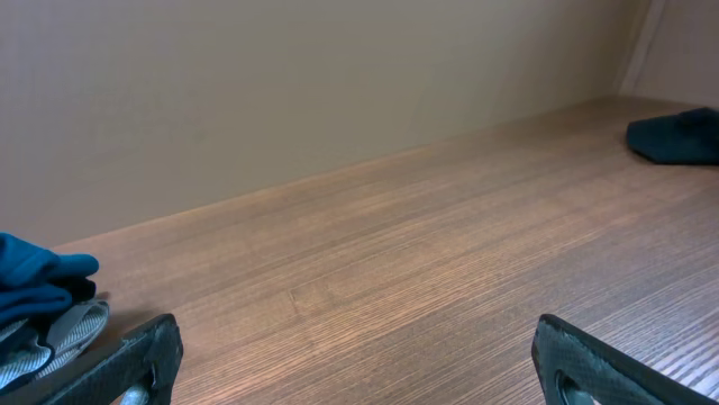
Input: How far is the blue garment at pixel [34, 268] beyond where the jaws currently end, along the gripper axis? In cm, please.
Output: about 13.0cm
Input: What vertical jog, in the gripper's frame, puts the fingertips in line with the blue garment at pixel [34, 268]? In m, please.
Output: down by 0.076m
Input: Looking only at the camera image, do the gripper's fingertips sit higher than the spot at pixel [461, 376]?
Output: yes
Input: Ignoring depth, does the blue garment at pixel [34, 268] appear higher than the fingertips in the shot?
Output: yes
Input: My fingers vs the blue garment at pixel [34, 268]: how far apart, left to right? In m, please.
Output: left by 0.222m
